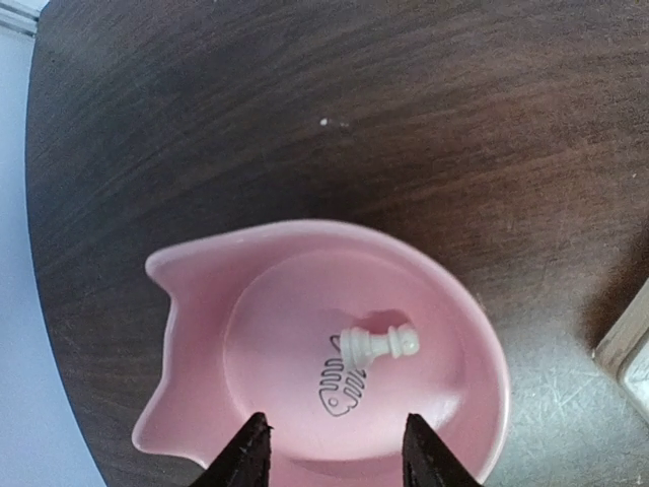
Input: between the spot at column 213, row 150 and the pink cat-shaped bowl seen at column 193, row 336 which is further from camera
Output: the spot at column 213, row 150
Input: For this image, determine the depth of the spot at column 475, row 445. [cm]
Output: 9.9 centimetres
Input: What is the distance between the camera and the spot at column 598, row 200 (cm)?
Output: 10.8 centimetres
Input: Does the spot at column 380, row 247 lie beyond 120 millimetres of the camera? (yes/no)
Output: no
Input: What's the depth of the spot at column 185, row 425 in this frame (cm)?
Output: 12.0 centimetres
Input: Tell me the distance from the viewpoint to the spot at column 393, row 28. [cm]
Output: 12.7 centimetres
